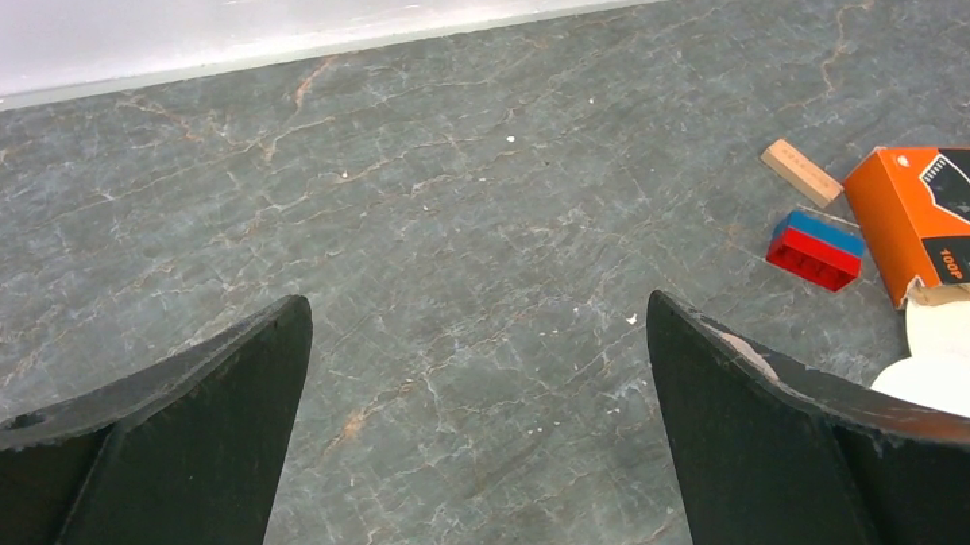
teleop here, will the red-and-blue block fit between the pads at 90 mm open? yes
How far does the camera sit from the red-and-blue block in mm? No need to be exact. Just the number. 480
